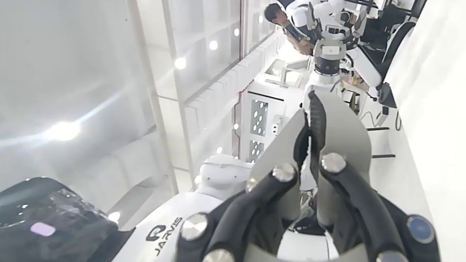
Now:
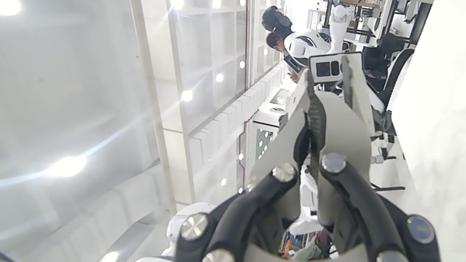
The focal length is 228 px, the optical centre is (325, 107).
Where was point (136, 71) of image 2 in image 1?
[126, 35]
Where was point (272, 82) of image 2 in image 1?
[268, 52]
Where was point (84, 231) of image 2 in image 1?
[86, 191]
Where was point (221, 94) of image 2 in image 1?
[215, 62]
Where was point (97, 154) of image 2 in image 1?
[92, 120]
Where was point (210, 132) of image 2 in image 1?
[206, 100]
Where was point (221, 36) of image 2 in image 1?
[214, 0]
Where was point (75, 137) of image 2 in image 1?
[69, 101]
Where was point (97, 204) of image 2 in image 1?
[97, 166]
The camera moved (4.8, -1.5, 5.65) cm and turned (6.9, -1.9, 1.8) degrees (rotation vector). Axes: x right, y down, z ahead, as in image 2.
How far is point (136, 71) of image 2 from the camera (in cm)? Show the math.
Match in image 1: (126, 35)
Lens distortion: small
Without the rotation = (126, 35) rotated by (-6.9, 1.9, -1.8) degrees = (143, 71)
Parallax in x = 143 - 136 = 7 px, too small to triangulate
Depth by eye ≈ 314.0 cm
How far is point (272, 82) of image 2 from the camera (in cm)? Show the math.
Match in image 1: (268, 52)
Lens distortion: small
Without the rotation = (268, 52) rotated by (-6.9, 1.9, -1.8) degrees = (276, 82)
Parallax in x = 276 - 272 = 4 px, too small to triangulate
Depth by eye ≈ 552.4 cm
